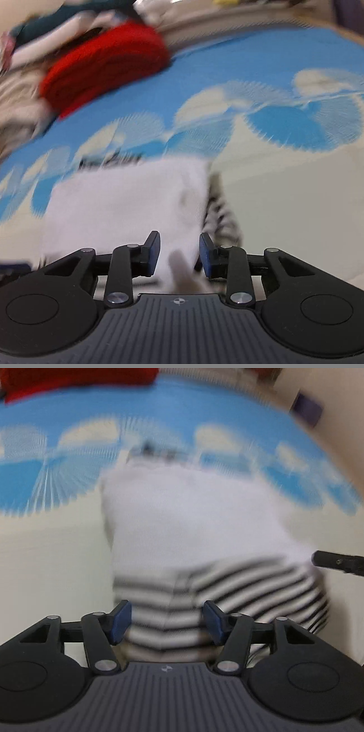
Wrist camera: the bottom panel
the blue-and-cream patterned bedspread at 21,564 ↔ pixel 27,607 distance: 5 centimetres
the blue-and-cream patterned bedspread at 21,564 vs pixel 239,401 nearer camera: the blue-and-cream patterned bedspread at 21,564
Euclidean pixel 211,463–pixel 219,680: 41 centimetres
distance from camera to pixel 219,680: 5 centimetres
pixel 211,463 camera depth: 40 centimetres
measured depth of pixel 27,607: 17 centimetres
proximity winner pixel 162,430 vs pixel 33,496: pixel 33,496
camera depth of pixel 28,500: 24 centimetres
